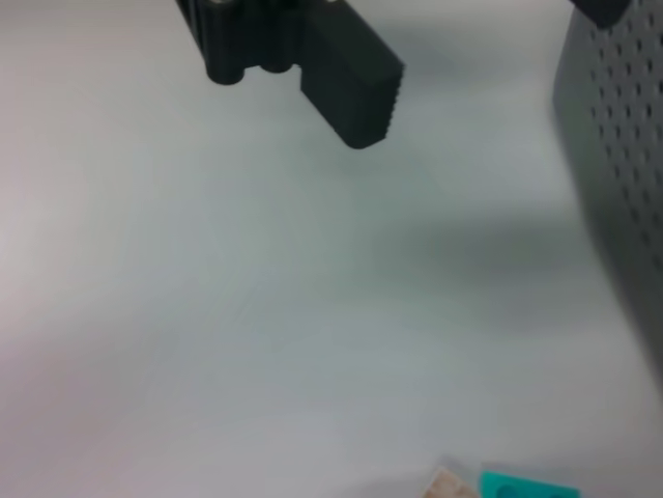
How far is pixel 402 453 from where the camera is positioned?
220 mm

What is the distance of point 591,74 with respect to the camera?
0.819 feet

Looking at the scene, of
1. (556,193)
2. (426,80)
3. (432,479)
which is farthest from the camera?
(426,80)

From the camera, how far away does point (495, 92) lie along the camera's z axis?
0.31 m

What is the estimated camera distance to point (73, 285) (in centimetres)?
26.2

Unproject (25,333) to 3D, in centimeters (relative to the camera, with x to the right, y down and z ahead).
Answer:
(-12.3, 3.2, 25.1)

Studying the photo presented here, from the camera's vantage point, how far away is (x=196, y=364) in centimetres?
24.0

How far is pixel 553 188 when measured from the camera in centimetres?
27.8

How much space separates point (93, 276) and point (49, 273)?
0.02 meters

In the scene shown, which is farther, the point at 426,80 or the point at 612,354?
the point at 426,80

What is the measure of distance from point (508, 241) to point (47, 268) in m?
0.19

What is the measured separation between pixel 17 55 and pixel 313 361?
243 mm

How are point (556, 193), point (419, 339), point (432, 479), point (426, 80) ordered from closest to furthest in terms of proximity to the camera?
point (432, 479) → point (419, 339) → point (556, 193) → point (426, 80)

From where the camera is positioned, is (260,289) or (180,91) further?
(180,91)

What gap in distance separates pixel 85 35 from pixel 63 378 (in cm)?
20.1

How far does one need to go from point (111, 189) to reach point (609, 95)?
0.21 metres

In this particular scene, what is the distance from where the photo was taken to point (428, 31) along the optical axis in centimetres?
33.7

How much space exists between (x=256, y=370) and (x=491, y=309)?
0.10 m

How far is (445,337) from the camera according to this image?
9.54 inches

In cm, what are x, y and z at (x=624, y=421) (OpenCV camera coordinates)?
(10.1, 6.0, 22.3)

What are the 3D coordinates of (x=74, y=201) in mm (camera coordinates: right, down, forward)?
(-119, -23, 286)

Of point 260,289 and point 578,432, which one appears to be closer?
point 578,432

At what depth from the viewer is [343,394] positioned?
9.13 inches
